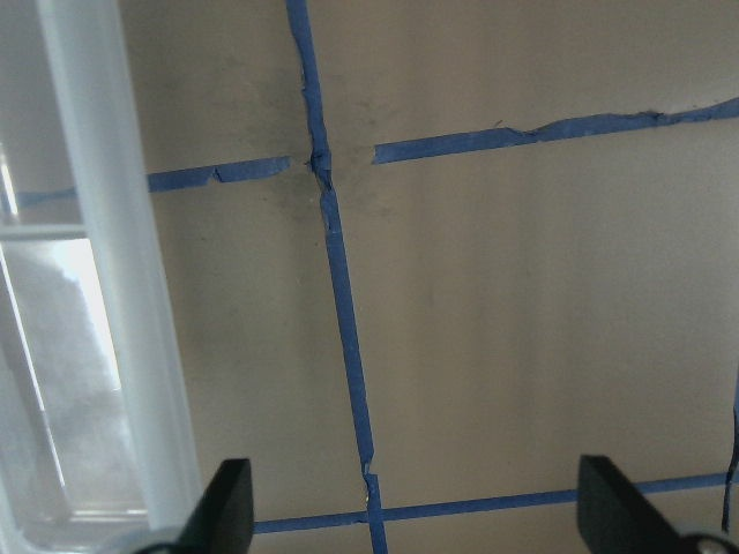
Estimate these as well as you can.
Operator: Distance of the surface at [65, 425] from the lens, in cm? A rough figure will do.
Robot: Approximately 34 cm.
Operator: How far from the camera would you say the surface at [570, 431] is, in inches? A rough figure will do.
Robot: It's about 13 in away.
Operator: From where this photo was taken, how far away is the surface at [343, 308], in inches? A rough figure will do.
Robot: I'd say 12 in.
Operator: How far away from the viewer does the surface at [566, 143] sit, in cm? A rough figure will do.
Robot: Close to 28 cm.
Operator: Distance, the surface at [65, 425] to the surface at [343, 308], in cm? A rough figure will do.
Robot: 20 cm or so.
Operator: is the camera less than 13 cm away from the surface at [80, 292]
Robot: No.
